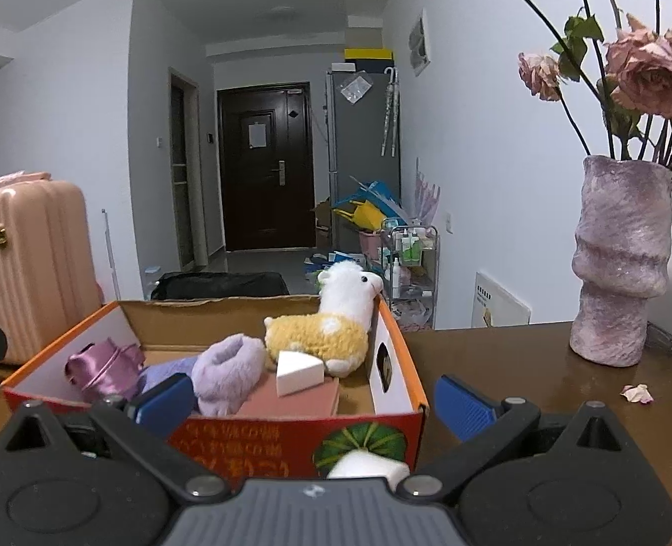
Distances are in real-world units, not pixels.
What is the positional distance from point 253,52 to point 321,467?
15.758 feet

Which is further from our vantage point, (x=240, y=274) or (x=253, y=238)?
(x=253, y=238)

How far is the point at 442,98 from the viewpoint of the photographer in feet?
5.378

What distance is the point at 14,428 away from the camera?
56 millimetres

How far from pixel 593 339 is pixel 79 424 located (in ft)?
1.563

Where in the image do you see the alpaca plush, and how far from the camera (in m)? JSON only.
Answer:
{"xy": [337, 323], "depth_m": 0.353}

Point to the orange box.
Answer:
[394,358]

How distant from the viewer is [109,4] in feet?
6.262

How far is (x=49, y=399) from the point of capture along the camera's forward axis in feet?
0.645

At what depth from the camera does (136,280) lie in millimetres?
2525

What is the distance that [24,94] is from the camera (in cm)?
201.8

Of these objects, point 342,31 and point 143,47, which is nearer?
point 143,47

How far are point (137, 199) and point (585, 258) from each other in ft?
9.198

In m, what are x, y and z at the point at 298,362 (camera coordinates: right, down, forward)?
(-0.030, 0.073, 0.297)

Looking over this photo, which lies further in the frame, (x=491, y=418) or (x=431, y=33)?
(x=431, y=33)

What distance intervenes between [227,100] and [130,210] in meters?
2.538

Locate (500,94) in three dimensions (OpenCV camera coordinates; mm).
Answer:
(547, -588, 1038)

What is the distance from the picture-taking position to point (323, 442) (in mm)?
205

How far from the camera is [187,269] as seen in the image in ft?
11.857
